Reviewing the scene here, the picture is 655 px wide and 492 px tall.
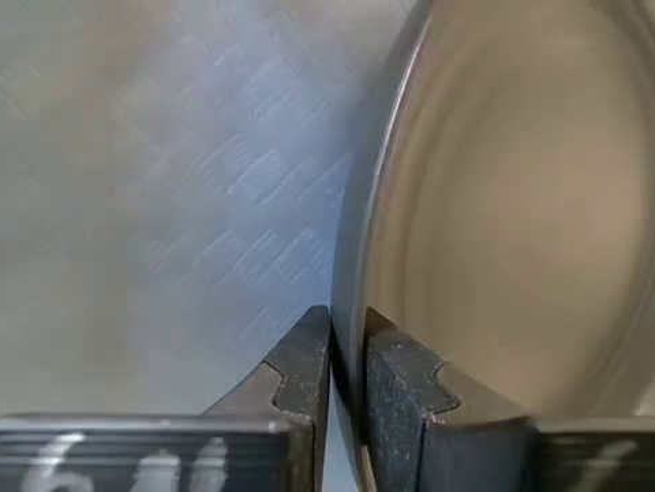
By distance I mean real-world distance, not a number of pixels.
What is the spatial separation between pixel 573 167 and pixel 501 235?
1.35 inches

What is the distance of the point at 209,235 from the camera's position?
119 mm

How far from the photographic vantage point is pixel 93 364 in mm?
107

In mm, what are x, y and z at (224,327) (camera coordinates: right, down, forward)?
(-30, 23, 126)

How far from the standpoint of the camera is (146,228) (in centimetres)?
10.9

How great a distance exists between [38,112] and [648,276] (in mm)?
197

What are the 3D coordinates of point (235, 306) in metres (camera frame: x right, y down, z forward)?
(-0.027, 0.018, 0.127)

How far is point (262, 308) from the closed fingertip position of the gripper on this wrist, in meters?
0.03

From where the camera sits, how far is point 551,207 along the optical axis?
14.2 cm

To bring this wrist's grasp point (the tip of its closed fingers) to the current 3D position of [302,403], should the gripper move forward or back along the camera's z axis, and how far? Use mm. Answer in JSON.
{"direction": "back", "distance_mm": 50}

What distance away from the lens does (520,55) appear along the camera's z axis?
122 millimetres

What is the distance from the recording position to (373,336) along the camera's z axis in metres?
0.09

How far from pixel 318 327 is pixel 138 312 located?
0.170ft

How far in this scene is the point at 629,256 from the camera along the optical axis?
0.526ft

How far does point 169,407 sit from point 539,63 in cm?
14.1

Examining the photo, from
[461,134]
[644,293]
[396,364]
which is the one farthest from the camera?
[644,293]

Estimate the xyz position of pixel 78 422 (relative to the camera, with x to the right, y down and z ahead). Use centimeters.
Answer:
(-2.0, 1.4, 3.3)

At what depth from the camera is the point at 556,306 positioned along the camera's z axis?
0.493ft

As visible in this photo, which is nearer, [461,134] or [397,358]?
[397,358]

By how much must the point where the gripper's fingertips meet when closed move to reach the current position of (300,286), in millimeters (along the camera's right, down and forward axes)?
(-13, -7, 29)

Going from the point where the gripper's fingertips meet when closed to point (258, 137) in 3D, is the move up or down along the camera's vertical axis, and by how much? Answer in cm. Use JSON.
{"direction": "up", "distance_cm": 5.0}

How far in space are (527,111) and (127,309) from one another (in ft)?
0.40

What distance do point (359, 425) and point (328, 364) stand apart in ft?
0.07

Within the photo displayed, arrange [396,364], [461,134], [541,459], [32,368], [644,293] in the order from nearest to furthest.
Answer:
[541,459] → [396,364] → [32,368] → [461,134] → [644,293]

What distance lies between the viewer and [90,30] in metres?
0.10

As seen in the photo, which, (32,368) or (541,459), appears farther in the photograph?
(32,368)
